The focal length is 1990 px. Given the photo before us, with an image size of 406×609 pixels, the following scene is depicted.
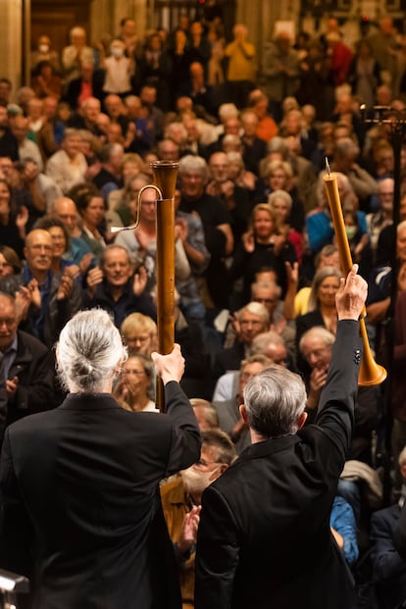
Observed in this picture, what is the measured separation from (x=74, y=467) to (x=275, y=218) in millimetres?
9363

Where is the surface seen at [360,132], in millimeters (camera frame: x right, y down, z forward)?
(1781, -1942, 22485)

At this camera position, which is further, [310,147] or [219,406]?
[310,147]

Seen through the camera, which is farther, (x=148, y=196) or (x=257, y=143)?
(x=257, y=143)

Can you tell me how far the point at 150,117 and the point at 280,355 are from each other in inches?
460

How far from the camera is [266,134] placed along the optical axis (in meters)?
22.0

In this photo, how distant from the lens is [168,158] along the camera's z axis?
17914mm

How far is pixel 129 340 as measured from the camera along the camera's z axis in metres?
10.9

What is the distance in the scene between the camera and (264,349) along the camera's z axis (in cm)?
1079

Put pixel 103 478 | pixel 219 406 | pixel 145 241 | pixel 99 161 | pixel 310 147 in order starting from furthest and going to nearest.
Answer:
pixel 310 147 → pixel 99 161 → pixel 145 241 → pixel 219 406 → pixel 103 478

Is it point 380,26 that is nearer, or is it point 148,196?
point 148,196

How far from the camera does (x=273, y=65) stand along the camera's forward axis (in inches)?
1085

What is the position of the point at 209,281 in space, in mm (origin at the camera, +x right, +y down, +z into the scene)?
(47, -165, 14575)

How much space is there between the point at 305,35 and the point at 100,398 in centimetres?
2272

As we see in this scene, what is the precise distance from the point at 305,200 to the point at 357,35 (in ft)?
40.4

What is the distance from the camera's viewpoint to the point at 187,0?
31951mm

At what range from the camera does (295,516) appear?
5.41 meters

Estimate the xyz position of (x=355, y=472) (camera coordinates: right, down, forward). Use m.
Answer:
(0.74, 0.82, 9.67)

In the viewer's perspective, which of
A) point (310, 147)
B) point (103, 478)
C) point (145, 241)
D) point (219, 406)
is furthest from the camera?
point (310, 147)

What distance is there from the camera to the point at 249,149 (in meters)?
20.2

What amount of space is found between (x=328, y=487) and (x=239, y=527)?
30cm

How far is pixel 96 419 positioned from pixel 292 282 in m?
8.40

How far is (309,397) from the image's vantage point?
981 cm
